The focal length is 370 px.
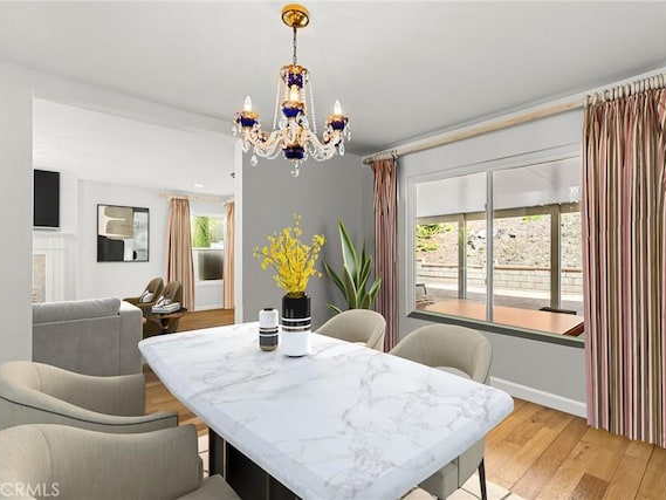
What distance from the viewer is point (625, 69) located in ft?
7.62

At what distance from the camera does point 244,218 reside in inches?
137

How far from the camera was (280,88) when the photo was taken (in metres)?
2.67

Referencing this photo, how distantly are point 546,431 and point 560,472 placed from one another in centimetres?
49

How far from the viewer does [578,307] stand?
9.26 feet

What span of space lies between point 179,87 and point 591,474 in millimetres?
3587

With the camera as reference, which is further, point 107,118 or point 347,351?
point 107,118

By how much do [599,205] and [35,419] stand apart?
317 cm

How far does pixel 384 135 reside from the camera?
3.79 m

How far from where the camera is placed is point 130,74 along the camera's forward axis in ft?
8.23

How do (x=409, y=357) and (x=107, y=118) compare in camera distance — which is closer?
(x=409, y=357)

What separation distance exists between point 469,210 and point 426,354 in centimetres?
206

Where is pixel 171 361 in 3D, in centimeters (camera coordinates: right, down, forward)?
(-67, 46, 155)

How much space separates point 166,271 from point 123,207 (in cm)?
139

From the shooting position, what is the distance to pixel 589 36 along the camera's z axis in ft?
6.48

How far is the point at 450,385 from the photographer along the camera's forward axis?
49.6 inches

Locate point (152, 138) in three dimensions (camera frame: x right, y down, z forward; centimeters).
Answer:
(-197, -122, 409)

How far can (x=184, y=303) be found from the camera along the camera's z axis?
7.49 m

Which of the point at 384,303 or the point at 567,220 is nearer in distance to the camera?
the point at 567,220

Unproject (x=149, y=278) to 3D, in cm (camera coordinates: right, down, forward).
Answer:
(-352, 54, 718)

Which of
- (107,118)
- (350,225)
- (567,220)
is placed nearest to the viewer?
(567,220)

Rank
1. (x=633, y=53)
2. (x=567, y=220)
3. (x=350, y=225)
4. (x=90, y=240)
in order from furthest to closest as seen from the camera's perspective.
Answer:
(x=90, y=240)
(x=350, y=225)
(x=567, y=220)
(x=633, y=53)

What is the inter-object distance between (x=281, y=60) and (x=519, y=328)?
2.79 m
